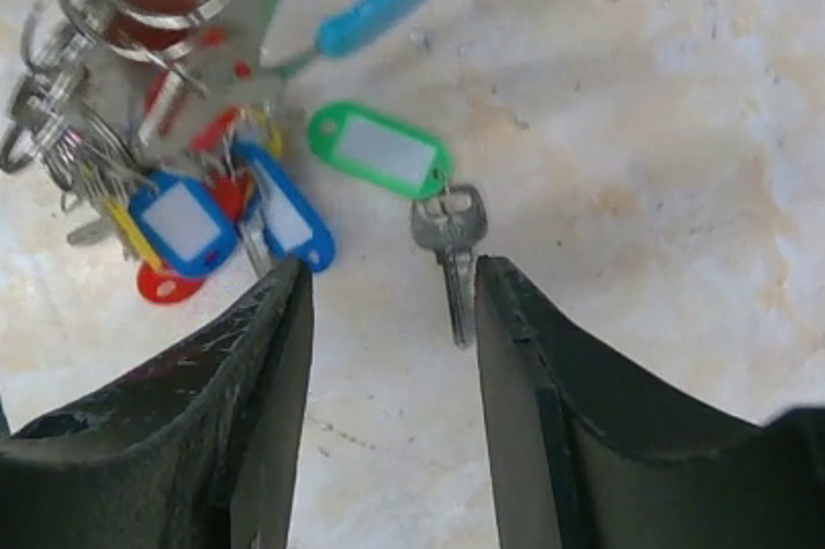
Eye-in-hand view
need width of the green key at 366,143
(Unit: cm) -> 2.2cm
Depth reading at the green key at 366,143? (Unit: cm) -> 26.5cm
